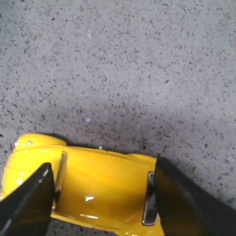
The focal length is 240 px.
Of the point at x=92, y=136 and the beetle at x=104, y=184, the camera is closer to the beetle at x=104, y=184.
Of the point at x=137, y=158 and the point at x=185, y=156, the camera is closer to the point at x=137, y=158.
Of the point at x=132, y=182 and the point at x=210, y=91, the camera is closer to the point at x=132, y=182.
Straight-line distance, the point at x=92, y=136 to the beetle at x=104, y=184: five centimetres.
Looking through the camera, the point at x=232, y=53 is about nineteen centimetres away.
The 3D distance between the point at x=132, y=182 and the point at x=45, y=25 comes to fourteen centimetres.
